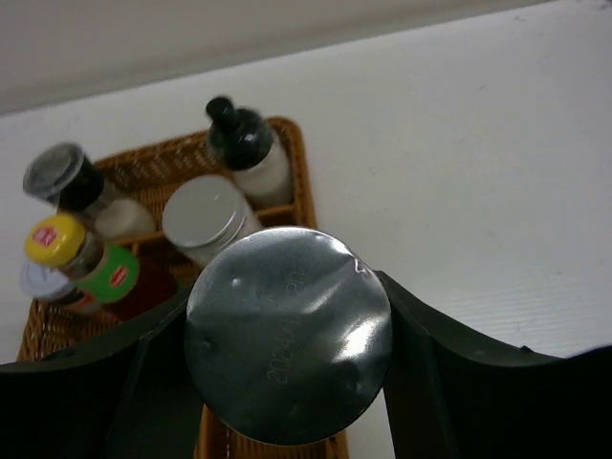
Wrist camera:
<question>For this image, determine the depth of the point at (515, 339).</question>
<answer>It's 32.2 cm away.</answer>
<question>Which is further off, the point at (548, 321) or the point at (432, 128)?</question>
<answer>I'd go with the point at (432, 128).</answer>
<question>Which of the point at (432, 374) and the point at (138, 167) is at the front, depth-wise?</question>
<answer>That would be the point at (432, 374).</answer>
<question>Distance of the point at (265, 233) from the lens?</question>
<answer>It's roughly 10.9 cm from the lens.</answer>
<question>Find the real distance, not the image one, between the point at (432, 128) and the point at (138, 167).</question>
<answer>It's about 35.9 cm.</answer>
